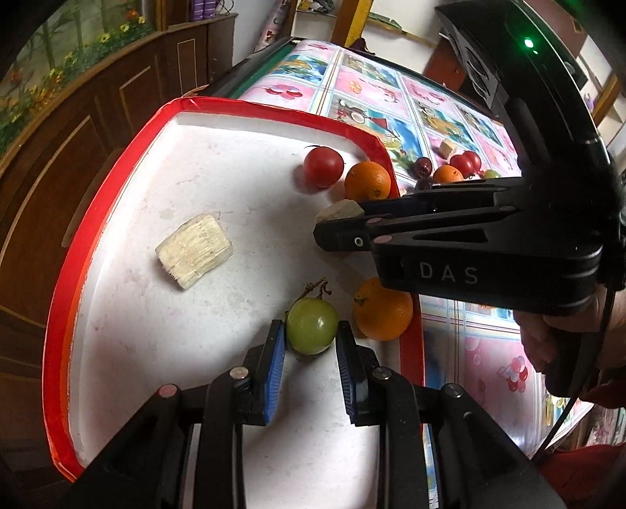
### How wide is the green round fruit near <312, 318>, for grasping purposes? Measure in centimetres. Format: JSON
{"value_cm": 2.4}

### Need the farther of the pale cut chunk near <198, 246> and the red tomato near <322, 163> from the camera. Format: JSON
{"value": "red tomato"}

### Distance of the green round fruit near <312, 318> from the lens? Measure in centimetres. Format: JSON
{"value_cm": 10.9}

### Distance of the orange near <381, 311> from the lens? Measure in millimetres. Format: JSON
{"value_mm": 115}

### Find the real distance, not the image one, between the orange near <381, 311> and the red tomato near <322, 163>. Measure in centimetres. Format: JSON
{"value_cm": 10.6}

